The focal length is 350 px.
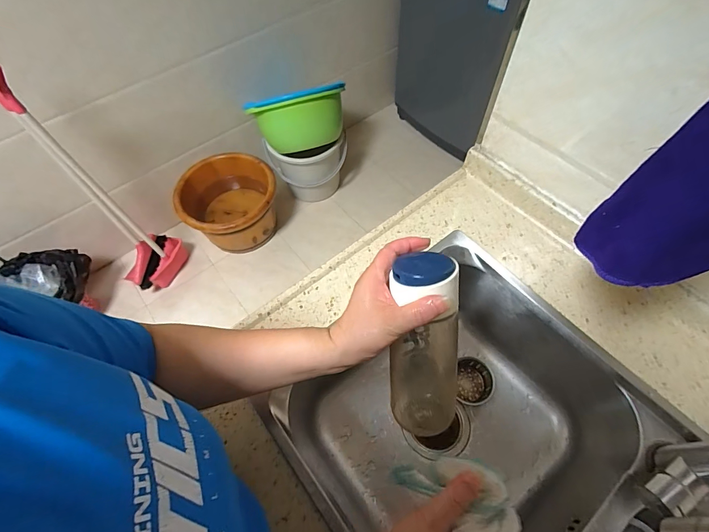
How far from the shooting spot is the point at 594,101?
16.53 inches

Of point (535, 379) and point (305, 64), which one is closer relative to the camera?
point (535, 379)

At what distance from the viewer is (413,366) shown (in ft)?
1.356

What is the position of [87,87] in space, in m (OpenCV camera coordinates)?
(-0.754, -0.504, 0.997)

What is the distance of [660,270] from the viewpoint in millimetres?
257

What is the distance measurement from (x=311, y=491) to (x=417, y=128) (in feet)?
6.426

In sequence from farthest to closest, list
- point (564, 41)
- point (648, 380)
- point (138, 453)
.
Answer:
point (648, 380), point (564, 41), point (138, 453)

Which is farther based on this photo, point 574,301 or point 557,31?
point 574,301

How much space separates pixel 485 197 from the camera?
605mm

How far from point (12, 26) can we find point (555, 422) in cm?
144.1

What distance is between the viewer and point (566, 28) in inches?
15.57

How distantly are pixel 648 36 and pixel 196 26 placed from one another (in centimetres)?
130.4

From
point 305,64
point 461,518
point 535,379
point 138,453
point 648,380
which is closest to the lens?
point 138,453

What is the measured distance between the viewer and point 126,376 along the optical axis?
22.1 cm

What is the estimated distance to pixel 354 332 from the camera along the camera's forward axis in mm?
320

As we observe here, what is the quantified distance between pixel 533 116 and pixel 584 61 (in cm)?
9.6

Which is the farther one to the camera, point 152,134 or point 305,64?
point 305,64

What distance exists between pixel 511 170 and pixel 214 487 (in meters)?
0.568

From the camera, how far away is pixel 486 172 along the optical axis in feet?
1.986

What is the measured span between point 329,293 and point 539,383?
386mm

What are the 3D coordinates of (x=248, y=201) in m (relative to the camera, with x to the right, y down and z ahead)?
(-0.466, -0.282, 1.550)

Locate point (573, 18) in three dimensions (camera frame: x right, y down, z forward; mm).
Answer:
(239, -270, 386)

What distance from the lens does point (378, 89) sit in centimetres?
188.1
